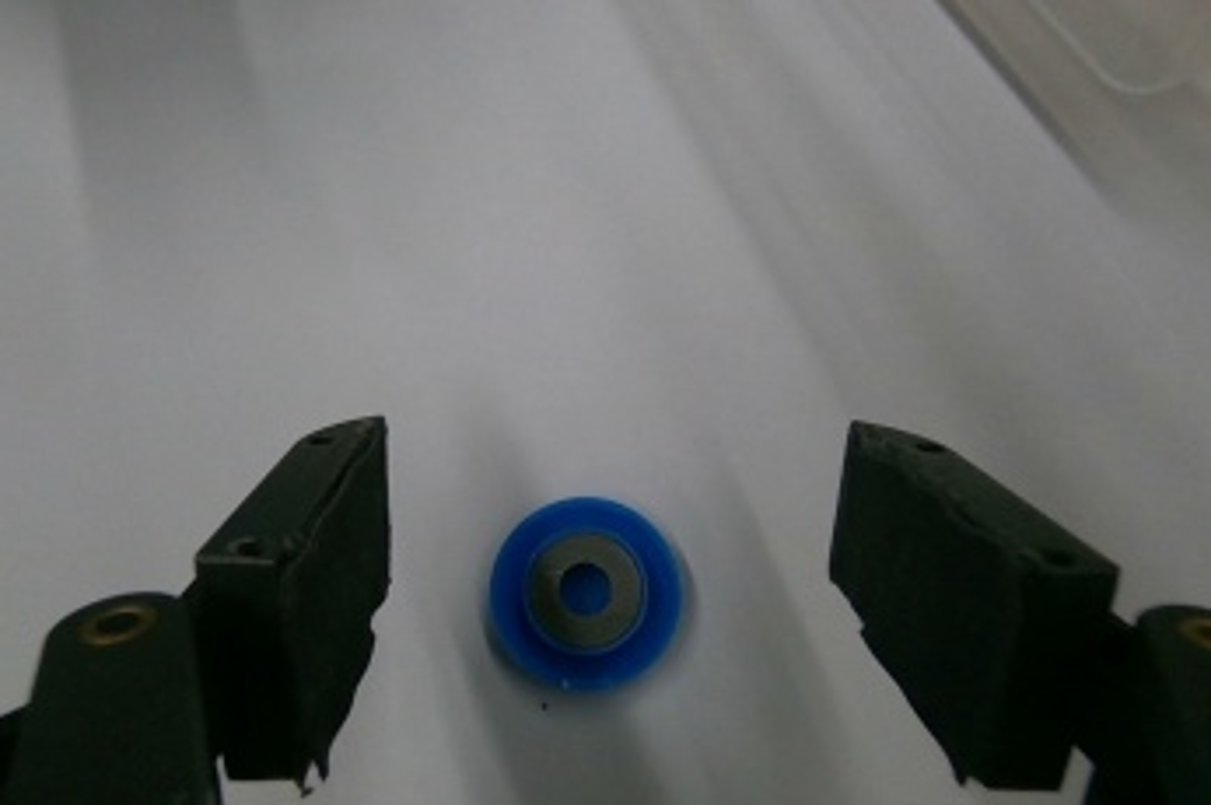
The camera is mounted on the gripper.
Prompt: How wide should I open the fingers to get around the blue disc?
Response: 1.1 inches.

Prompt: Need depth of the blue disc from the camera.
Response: 4.6 inches.

